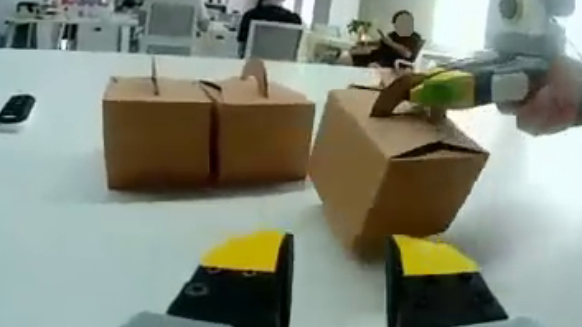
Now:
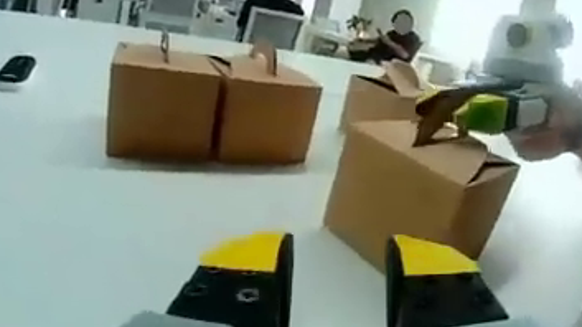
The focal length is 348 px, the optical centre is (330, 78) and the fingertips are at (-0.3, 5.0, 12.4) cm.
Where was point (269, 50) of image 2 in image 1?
[259, 70]
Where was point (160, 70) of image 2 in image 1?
[151, 102]
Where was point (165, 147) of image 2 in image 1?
[165, 176]
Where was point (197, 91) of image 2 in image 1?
[189, 120]
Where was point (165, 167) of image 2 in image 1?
[166, 196]
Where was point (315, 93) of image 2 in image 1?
[309, 109]
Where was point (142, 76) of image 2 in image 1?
[134, 110]
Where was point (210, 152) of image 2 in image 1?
[209, 177]
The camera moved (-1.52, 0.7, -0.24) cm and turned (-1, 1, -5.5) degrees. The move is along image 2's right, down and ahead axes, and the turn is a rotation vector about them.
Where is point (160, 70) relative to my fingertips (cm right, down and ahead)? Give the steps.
Same point in image 1: (151, 102)
Lens distortion: too large to triangulate
Estimated depth ≈ 25.4 cm
Right of the camera ≈ -13.6 cm
Down from the camera ≈ -0.6 cm
From the fingertips = (right, down, depth) - fingertips = (-13.6, -0.6, 25.4) - (-0.3, 5.0, 12.4) = (-13.3, -5.6, 13.0) cm
Would the fingertips close on that exact spot? no
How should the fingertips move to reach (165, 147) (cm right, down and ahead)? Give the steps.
Same point in image 1: (165, 176)
Lens distortion: too large to triangulate
Estimated depth ≈ 27.3 cm
Right of the camera ≈ -14.3 cm
Down from the camera ≈ 6.0 cm
From the fingertips = (right, down, depth) - fingertips = (-14.3, 6.0, 27.3) - (-0.3, 5.0, 12.4) = (-14.0, 1.0, 14.9) cm
Would the fingertips close on that exact spot? no
